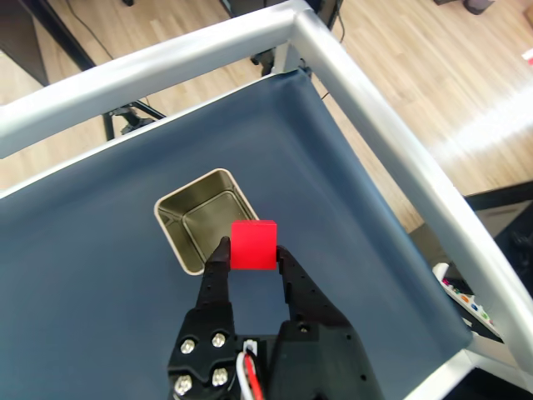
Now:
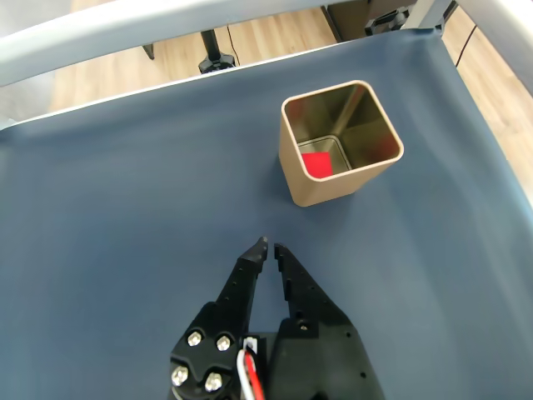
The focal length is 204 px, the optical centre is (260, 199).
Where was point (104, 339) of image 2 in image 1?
out of view
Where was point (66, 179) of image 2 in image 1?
out of view
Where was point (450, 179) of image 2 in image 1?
[325, 205]
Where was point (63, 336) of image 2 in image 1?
out of view
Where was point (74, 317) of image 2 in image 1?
out of view
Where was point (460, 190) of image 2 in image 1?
[333, 212]
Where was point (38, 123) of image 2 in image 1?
out of view
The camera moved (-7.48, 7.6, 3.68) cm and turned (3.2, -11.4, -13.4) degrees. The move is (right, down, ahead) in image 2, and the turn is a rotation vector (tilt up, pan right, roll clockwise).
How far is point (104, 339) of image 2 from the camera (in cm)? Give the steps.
Match in image 1: out of view, so can't triangulate
Depth by eye ≈ 20.4 cm
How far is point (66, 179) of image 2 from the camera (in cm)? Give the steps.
Match in image 1: out of view, so can't triangulate
Depth by eye ≈ 25.4 cm
